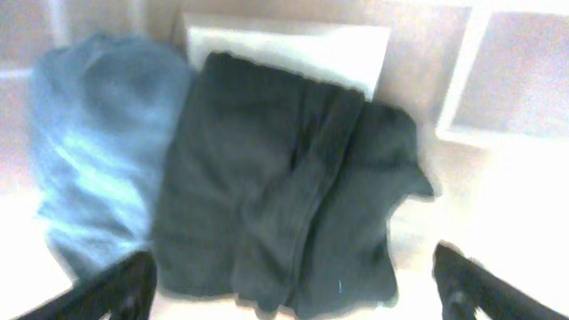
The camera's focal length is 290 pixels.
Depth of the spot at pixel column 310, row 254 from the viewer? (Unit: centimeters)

16.8

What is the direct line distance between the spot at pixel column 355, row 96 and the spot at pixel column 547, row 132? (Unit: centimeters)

10.6

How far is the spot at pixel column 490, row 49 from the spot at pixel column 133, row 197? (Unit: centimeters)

22.4

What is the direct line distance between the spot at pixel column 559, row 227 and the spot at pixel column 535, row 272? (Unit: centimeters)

3.3

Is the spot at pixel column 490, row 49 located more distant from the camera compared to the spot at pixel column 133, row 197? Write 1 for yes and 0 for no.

0

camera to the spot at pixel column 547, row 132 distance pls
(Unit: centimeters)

15.7

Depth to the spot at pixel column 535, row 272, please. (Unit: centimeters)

18.0

